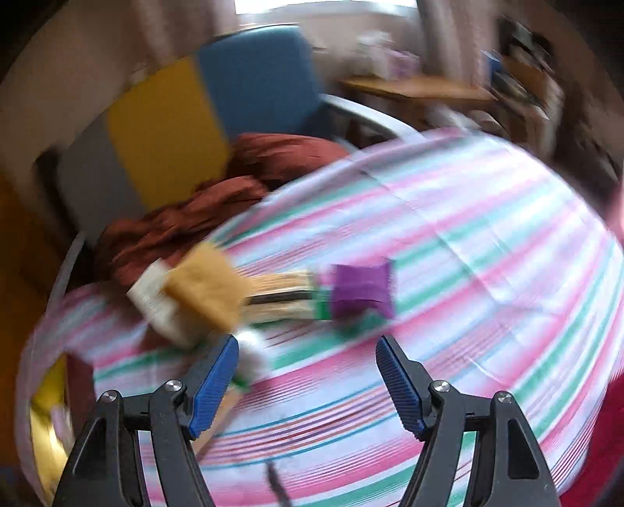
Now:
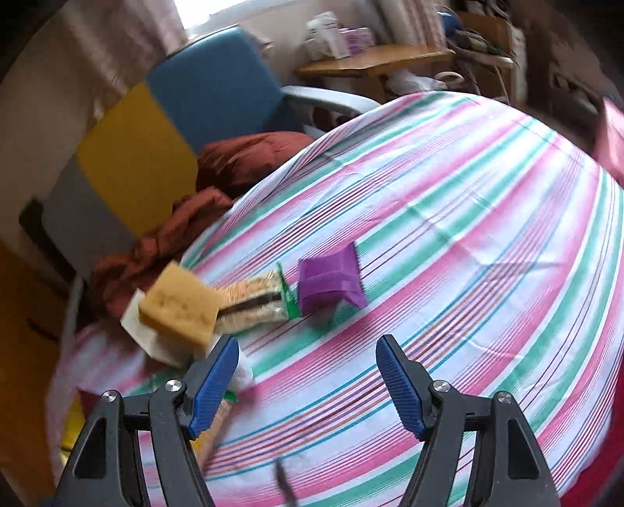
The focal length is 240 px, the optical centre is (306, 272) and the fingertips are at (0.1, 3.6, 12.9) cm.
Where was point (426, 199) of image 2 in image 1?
[454, 232]
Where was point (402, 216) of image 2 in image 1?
[431, 243]
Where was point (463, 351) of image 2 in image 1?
[472, 374]
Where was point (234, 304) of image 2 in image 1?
[263, 294]
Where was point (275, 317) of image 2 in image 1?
[302, 315]
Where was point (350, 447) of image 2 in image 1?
[359, 450]
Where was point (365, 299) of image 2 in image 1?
[391, 313]
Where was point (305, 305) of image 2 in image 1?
[336, 308]
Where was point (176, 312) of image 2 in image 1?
[205, 290]
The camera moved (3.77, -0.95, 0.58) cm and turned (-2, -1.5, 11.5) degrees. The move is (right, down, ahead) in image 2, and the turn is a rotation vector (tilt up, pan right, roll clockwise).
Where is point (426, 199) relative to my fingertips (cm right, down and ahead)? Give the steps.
Match in image 1: (454, 232)
Lens distortion: too large to triangulate
Depth by eye ≈ 22.8 cm
Right of the camera ≈ 13.0 cm
Down from the camera ≈ -8.0 cm
From the fingertips = (right, down, depth) - fingertips = (13.0, -8.0, 22.8) - (0.1, 3.6, 12.9) = (12.9, -11.6, 9.9) cm
Is that point where the fingertips would close? no
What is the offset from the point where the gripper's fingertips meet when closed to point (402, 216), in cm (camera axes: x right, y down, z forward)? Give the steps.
Match in image 1: (431, 243)
Lens distortion: too large to triangulate
Depth by eye ≈ 22.9 cm
Right of the camera ≈ 9.9 cm
Down from the camera ≈ -5.8 cm
From the fingertips = (right, down, depth) - fingertips = (9.9, -5.8, 22.9) - (0.1, 3.6, 12.9) = (9.8, -9.4, 10.0) cm
Is that point where the fingertips would close? no
